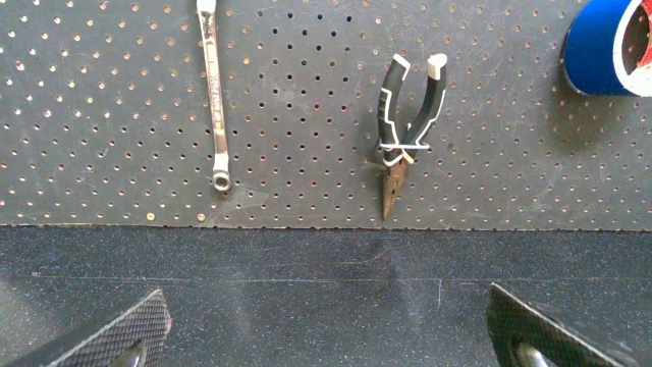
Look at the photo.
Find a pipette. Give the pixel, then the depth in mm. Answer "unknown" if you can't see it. unknown
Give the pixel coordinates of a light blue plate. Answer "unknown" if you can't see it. unknown
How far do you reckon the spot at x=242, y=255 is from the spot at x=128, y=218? The distance from the spot at x=242, y=255 to the spot at x=128, y=218 is 131 mm.
